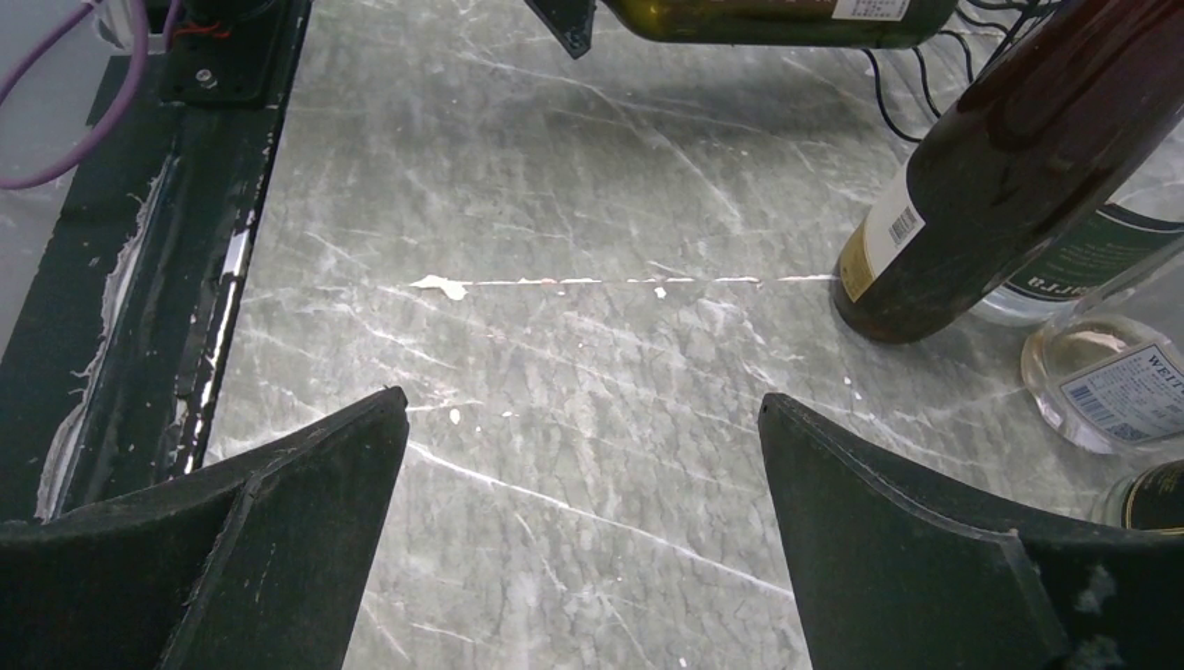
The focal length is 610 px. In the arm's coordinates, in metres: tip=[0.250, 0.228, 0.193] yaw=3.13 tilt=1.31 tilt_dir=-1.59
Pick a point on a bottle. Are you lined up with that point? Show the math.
Bottle: pixel (1063, 117)
Spot straight below the gripper: (578, 519)
Offset right in the image ≈ 0.171 m
Offset up in the image ≈ 0.116 m
Image right, in the arm's axes = (cos(yaw), sin(yaw)) = (cos(3.13), sin(3.13)) = (-1.000, 0.012)
Image up, in the arm's axes = (-sin(yaw), cos(yaw)) = (-0.012, -1.000)
Move = offset right × image right + offset up × image up = 0.171 × (-1.000, 0.012) + 0.116 × (-0.012, -1.000) = (-0.172, -0.114) m
Goal = tip + move = (0.250, 0.228) + (-0.172, -0.114) = (0.078, 0.114) m
Distance to move = √((-0.172)² + (-0.114)²) = 0.206 m
Lined up (within 0.02 m)? 0.206 ≥ 0.02, so no
